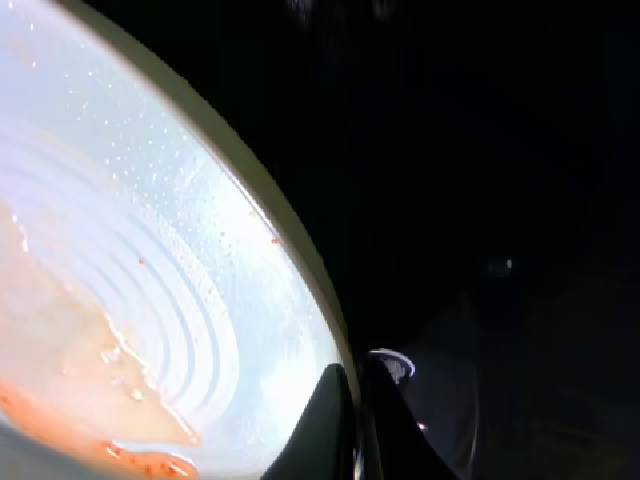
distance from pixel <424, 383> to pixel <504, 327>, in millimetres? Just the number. 25
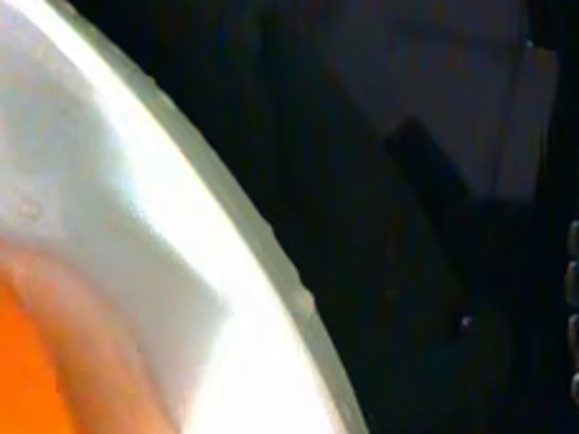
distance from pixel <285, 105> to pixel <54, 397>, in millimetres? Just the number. 52
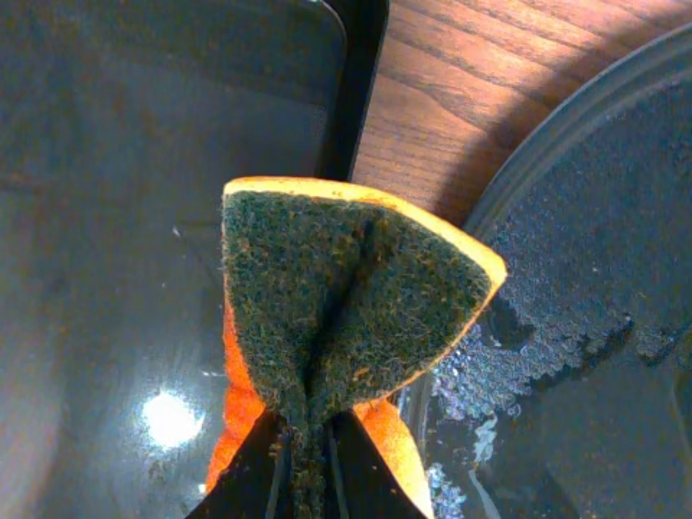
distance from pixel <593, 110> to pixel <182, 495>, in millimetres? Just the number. 225
